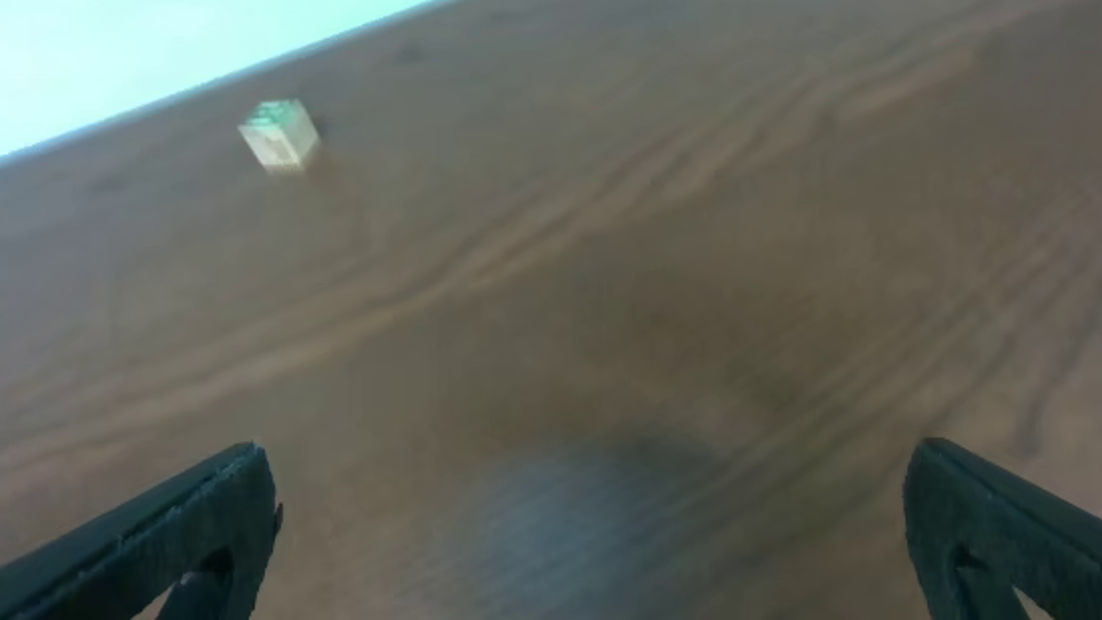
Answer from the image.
- Set the gripper width for the white block at [280, 135]: how wide is it? Use a full sentence.
- The physical width of the white block at [280, 135] comes out to 39 mm.
- Camera distance of the white block at [280, 135]? Use a full sentence.
- The white block at [280, 135] has a depth from the camera of 402 mm.
